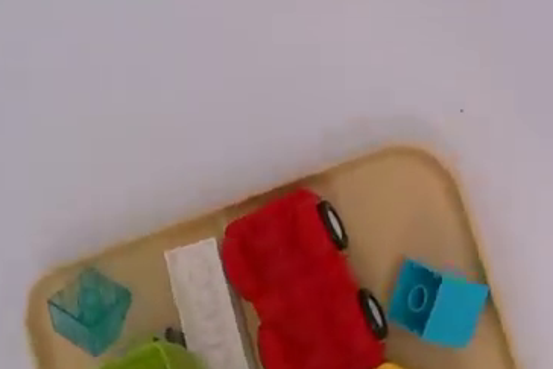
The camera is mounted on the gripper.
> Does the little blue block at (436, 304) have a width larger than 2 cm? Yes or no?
yes
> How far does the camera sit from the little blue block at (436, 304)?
Approximately 27.1 cm.
